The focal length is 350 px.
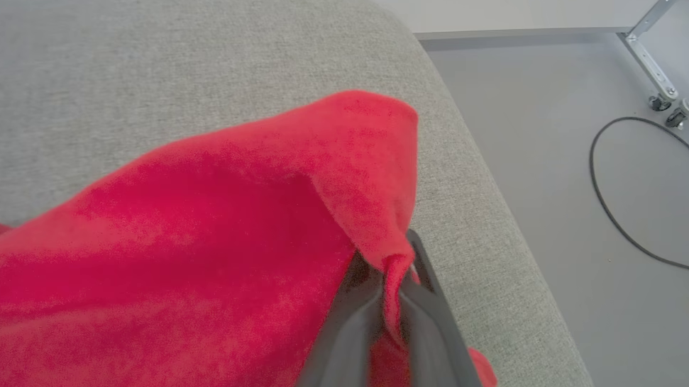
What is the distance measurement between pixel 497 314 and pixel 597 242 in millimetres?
468

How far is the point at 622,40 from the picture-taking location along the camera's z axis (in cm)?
75.1

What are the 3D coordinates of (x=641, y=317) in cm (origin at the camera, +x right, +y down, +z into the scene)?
(44.2, 18.7, 47.6)

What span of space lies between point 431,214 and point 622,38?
0.913 meters

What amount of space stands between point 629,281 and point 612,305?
0.058 meters

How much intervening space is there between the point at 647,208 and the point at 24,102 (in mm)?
799

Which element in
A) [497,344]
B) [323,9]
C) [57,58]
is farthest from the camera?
[323,9]

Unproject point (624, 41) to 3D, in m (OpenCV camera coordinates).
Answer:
(0.674, -0.368, 0.749)

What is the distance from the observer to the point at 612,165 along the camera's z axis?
1.945 ft

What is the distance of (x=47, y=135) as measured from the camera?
0.199 meters

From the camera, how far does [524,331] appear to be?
0.185m

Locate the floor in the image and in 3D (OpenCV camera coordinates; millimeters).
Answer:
[607, 320], at (379, 186, 471)

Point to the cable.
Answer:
(642, 236)

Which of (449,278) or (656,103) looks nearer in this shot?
(449,278)

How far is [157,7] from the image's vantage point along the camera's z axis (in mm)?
263

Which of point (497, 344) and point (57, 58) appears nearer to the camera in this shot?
point (497, 344)

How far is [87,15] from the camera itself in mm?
250

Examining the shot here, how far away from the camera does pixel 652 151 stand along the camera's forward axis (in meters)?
0.617

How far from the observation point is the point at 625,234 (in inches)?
20.93
